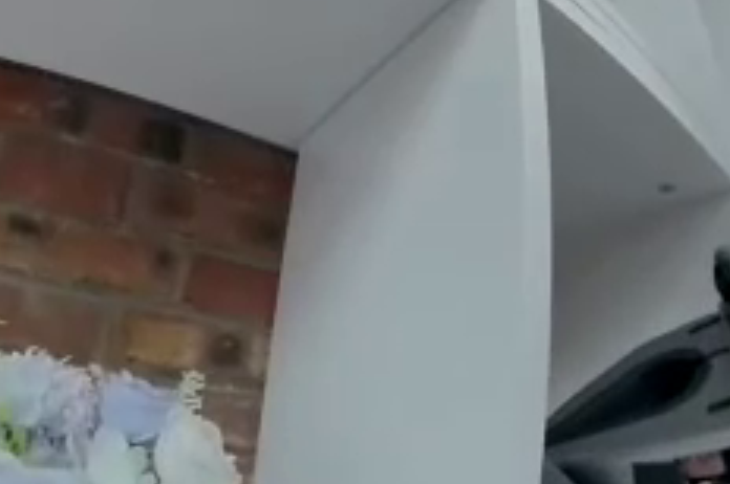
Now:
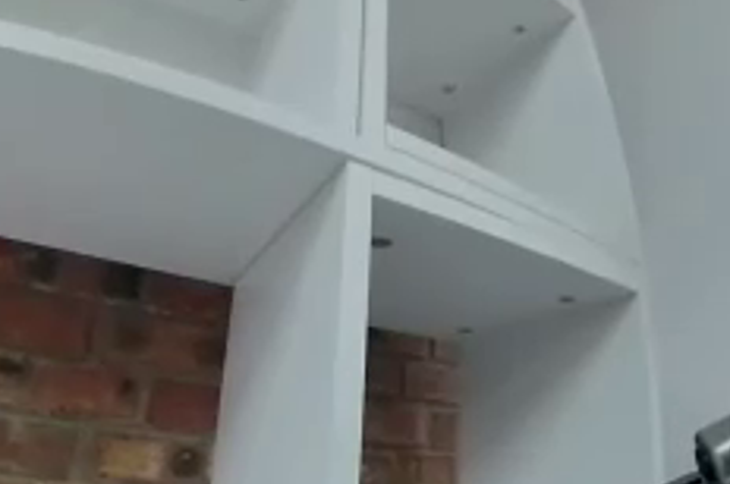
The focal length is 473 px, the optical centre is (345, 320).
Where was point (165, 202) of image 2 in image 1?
[260, 5]
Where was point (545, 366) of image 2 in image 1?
[630, 263]
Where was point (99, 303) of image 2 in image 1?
[135, 162]
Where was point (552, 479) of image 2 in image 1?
hidden
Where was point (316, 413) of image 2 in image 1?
[485, 220]
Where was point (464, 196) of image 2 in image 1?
[610, 31]
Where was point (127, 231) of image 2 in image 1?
[196, 52]
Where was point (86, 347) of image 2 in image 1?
[119, 210]
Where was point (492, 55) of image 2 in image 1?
out of view
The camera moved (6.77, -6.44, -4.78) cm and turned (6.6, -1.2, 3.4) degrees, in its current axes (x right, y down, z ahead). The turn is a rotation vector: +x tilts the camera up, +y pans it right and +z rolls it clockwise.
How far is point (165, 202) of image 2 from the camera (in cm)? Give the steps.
Same point in image 1: (260, 5)
Lens distortion: too large to triangulate
Depth ≈ 29.6 cm
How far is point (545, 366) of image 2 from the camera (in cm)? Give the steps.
Same point in image 1: (630, 263)
Lens distortion: too large to triangulate
Depth ≈ 42.5 cm
